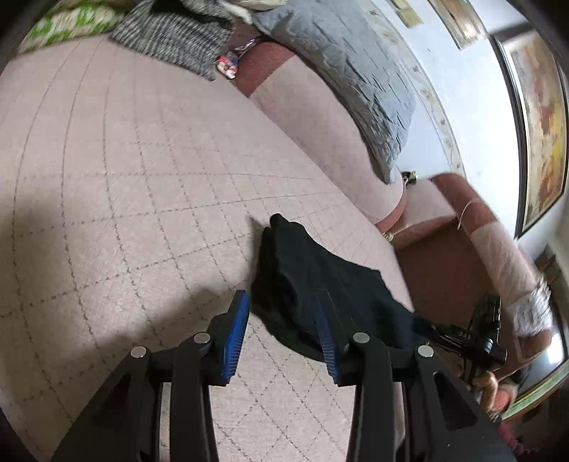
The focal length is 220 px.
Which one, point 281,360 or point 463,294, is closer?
point 281,360

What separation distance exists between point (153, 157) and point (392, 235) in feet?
2.983

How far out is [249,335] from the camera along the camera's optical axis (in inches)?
5.62

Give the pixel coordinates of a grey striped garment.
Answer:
(170, 38)

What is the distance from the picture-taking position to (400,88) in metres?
0.535

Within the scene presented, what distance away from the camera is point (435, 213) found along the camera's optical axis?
0.788 m

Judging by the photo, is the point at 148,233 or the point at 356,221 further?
the point at 356,221

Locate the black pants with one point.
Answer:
(320,280)

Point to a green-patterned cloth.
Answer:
(71, 25)

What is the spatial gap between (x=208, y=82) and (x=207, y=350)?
0.437 m

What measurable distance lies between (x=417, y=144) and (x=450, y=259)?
21.66 inches

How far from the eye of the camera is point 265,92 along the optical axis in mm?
473

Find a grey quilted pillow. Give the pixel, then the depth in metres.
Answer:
(355, 71), 0.439 metres

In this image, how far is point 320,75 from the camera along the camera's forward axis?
481mm

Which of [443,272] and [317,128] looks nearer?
[317,128]

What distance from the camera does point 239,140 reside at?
288 mm

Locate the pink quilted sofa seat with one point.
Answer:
(142,177)

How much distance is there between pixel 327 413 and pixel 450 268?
33.42 inches

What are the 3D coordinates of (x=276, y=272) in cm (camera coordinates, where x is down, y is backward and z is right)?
(2.8, -18.0, -0.5)

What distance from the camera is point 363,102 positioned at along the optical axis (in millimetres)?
500

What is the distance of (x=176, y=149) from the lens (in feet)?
0.588

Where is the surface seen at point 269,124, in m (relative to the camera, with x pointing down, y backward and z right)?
(-0.259, -0.450, -0.031)
